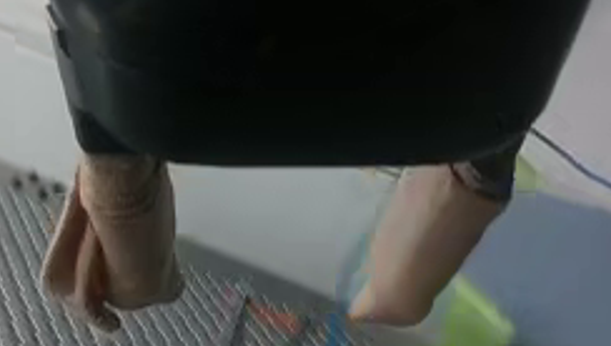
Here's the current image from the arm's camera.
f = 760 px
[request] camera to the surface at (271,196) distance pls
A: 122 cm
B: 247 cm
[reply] A
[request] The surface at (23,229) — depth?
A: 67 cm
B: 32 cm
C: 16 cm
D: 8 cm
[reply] A
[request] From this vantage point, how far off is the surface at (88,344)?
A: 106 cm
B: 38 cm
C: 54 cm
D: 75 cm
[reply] C
